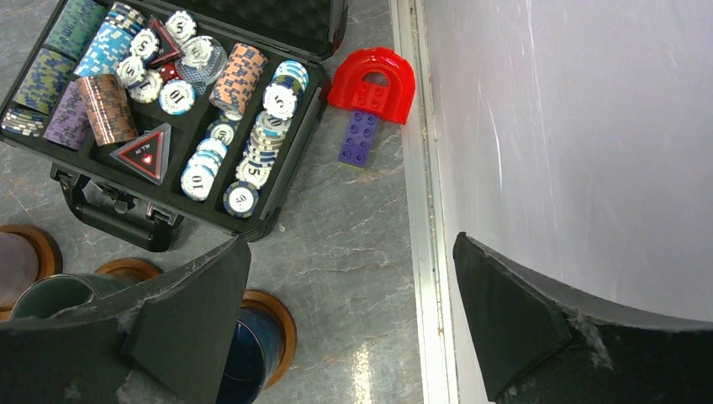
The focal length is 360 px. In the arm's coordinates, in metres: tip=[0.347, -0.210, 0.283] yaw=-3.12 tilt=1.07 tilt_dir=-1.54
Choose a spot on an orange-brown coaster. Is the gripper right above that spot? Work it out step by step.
Orange-brown coaster: at (127, 267)
Spot straight below the gripper: (357, 259)
Error right in the picture ≈ -0.265 m
Error up in the picture ≈ -0.009 m
Picture right, in the arm's axes = (cos(yaw), sin(yaw)) = (cos(-3.12), sin(-3.12)) = (-1.000, -0.022)
Picture up, in the arm's axes = (-sin(yaw), cos(yaw)) = (0.022, -1.000)
Move = error right × picture right + error up × picture up = -0.265 × (-1.000, -0.022) + (-0.009) × (0.022, -1.000) = (0.265, 0.015) m
New position = tip + move = (0.347, -0.210) + (0.265, 0.015) = (0.612, -0.195) m
Length of the move = √(0.265² + 0.015²) = 0.265 m
Lined up (within 0.02 m)? 0.265 ≥ 0.02, so no
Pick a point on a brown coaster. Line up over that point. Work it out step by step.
Brown coaster: at (258, 300)
Spot straight below the gripper: (357, 259)
Error right in the picture ≈ -0.111 m
Error up in the picture ≈ -0.046 m
Picture right, in the arm's axes = (cos(yaw), sin(yaw)) = (cos(-3.12), sin(-3.12)) = (-1.000, -0.022)
Picture up, in the arm's axes = (-sin(yaw), cos(yaw)) = (0.022, -1.000)
Move = error right × picture right + error up × picture up = -0.111 × (-1.000, -0.022) + (-0.046) × (0.022, -1.000) = (0.110, 0.048) m
New position = tip + move = (0.347, -0.210) + (0.110, 0.048) = (0.457, -0.162) m
Length of the move = √(0.110² + 0.048²) = 0.120 m
Already lined up (within 0.02 m)? 0.120 ≥ 0.02, so no
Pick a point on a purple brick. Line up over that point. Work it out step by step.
Purple brick: at (360, 135)
Spot straight below the gripper: (357, 259)
Error right in the picture ≈ 0.004 m
Error up in the picture ≈ 0.142 m
Picture right, in the arm's axes = (cos(yaw), sin(yaw)) = (cos(-3.12), sin(-3.12)) = (-1.000, -0.022)
Picture up, in the arm's axes = (-sin(yaw), cos(yaw)) = (0.022, -1.000)
Move = error right × picture right + error up × picture up = 0.004 × (-1.000, -0.022) + 0.142 × (0.022, -1.000) = (-0.001, -0.142) m
New position = tip + move = (0.347, -0.210) + (-0.001, -0.142) = (0.346, -0.352) m
Length of the move = √((-0.001)² + (-0.142)²) = 0.142 m
Already lined up (within 0.02 m)? 0.142 ≥ 0.02, so no
